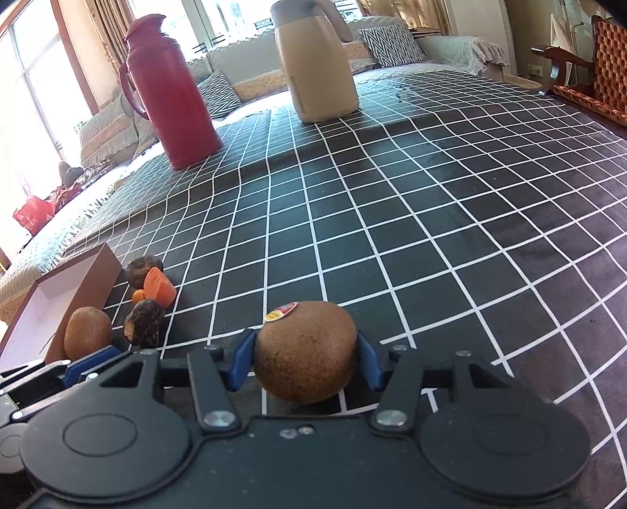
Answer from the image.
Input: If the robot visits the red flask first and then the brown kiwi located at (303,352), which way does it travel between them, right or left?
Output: right
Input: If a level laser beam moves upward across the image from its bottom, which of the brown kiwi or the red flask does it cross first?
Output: the brown kiwi
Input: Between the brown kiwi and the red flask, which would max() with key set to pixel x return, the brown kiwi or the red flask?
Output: the brown kiwi
